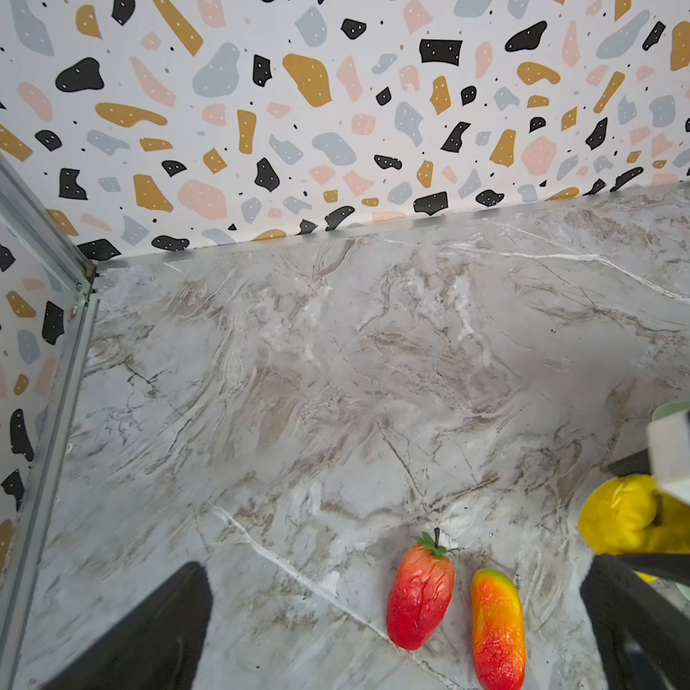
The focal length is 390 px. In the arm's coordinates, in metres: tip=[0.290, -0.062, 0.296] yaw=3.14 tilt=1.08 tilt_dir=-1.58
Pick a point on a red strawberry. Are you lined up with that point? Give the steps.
Red strawberry: pixel (421, 593)
Spot straight below the gripper: (387, 635)
Error right in the image: about 0.026 m
Error up in the image: about 0.024 m
Image right, in the arm's axes = (cos(yaw), sin(yaw)) = (cos(3.14), sin(3.14)) = (-1.000, 0.002)
Image up, in the arm's axes = (-sin(yaw), cos(yaw)) = (-0.002, -1.000)
Move = error right * image right + error up * image up = 0.026 * (-1.000, 0.002) + 0.024 * (-0.002, -1.000) = (-0.026, -0.024) m
New position = tip + move = (0.290, -0.062) + (-0.026, -0.024) = (0.264, -0.086) m
Length of the move = sqrt((-0.026)^2 + (-0.024)^2) = 0.035 m
Lined up (within 0.02 m)? 0.035 >= 0.02, so no
